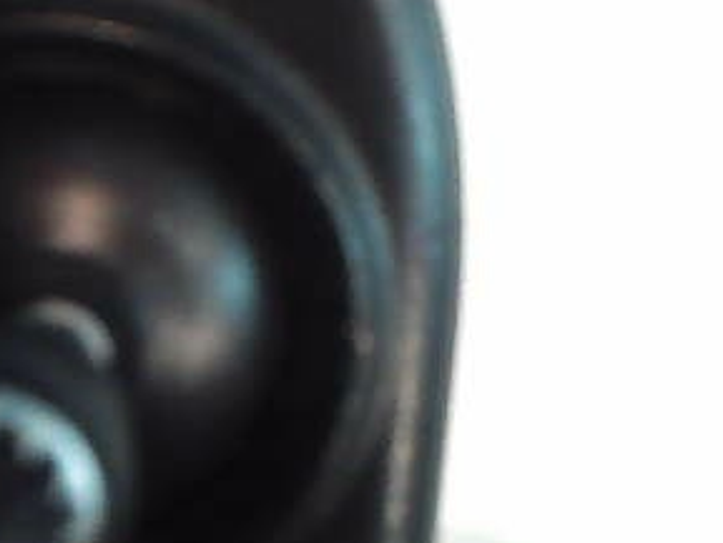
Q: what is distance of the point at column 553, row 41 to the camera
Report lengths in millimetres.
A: Roughly 90 millimetres.
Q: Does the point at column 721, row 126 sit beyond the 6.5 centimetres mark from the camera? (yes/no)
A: Yes.
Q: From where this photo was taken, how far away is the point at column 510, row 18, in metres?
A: Depth: 0.089 metres.
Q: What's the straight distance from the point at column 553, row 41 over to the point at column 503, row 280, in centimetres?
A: Just about 1.9 centimetres.
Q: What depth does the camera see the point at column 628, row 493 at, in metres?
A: Around 0.102 metres.
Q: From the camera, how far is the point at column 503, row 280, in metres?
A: 0.096 metres from the camera.
